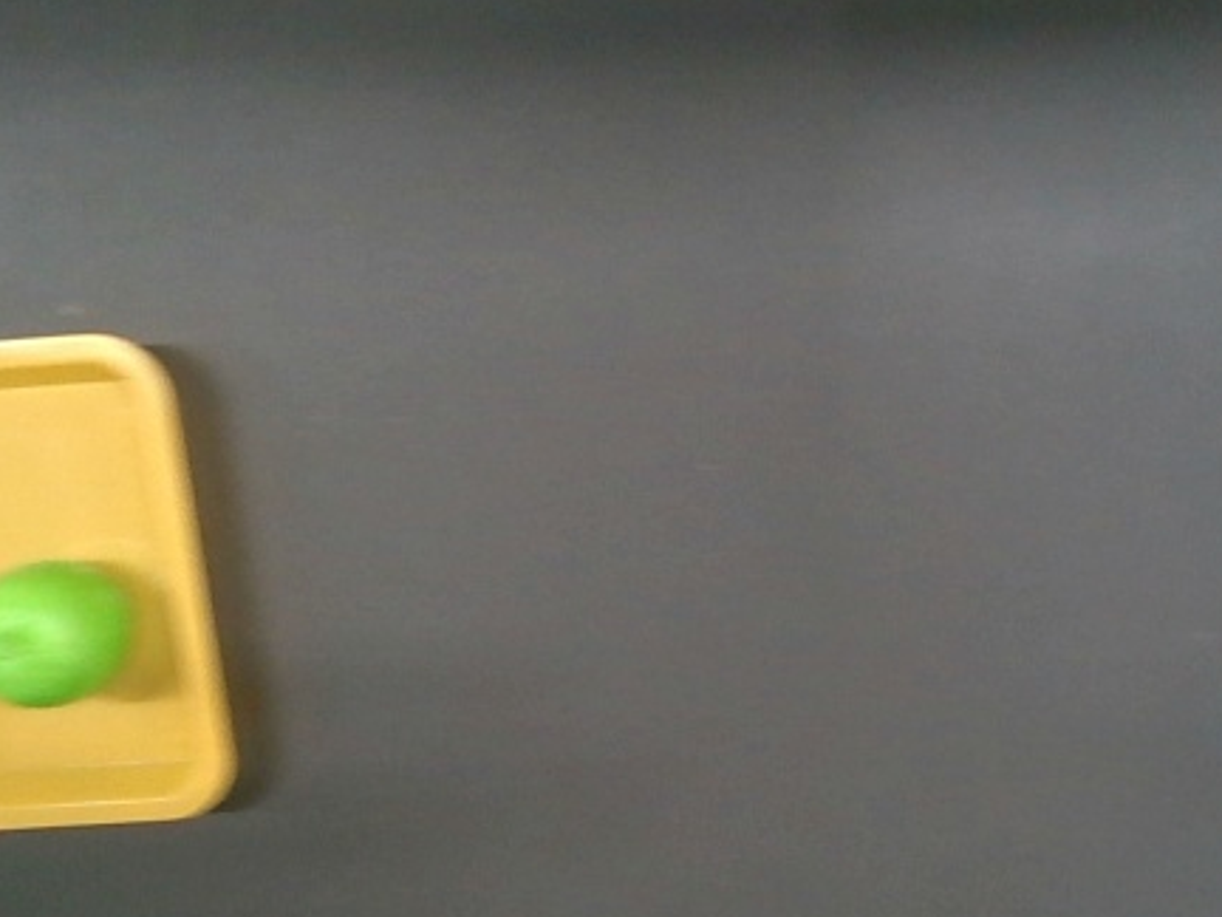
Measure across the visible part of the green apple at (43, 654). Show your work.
Physical size ≈ 7.1 cm
Edge pixels: (43, 564), (43, 706)
Size in pixels = 706 − 564 = 142 px
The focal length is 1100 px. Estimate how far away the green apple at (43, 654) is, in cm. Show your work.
Depth = focal length × physical size ÷ size in pixels = 1100 × 7.1 ÷ 142 = 55.0 cm
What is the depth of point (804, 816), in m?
0.625
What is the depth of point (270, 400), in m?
0.575
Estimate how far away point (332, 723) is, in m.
0.612
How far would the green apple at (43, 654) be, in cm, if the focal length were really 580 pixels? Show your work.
Depth = focal length × physical size ÷ size in pixels = 580 × 7.1 ÷ 142 = 29.0 cm
